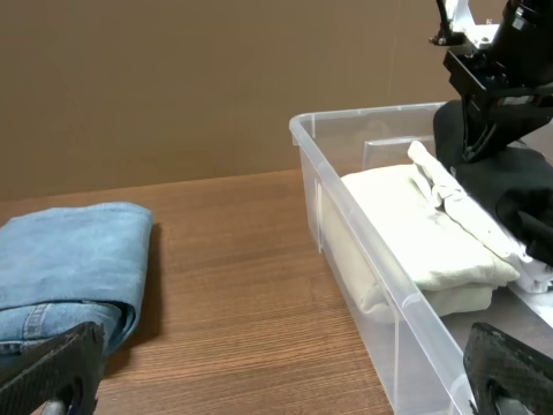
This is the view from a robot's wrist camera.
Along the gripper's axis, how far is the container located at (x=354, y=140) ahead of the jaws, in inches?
14.4
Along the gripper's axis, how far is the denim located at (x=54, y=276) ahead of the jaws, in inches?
7.8
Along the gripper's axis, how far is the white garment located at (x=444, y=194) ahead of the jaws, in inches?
10.1
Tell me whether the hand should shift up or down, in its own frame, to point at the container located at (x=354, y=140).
down
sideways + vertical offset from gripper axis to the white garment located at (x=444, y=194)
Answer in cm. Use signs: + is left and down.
(-15.0, 7.3)
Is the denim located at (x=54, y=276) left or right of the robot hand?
left
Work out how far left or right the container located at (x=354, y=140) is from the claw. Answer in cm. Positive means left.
-7.8
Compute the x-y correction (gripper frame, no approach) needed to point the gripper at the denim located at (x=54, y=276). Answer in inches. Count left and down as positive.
(8.2, 5.0)
